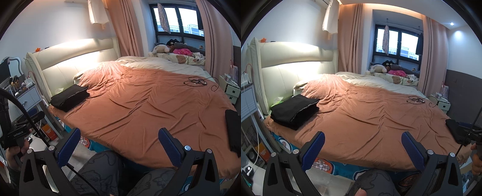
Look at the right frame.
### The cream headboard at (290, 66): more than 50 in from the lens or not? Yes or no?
No.

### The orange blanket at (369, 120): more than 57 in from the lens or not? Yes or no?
No.

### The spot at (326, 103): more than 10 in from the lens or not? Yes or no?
Yes.

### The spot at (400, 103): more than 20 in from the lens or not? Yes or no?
Yes.

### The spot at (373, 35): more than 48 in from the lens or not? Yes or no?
Yes.

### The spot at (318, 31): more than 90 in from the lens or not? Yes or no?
No.

